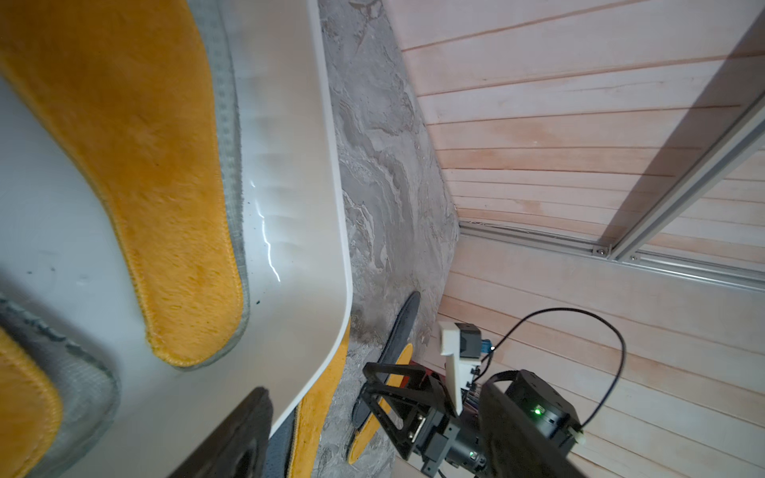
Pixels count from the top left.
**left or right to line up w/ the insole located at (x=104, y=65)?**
Hmm, left.

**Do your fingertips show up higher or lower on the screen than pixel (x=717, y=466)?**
The fingertips are higher in the image.

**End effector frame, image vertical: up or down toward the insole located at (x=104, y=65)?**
The answer is up.

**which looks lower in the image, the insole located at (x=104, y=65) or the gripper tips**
The gripper tips are lower in the image.

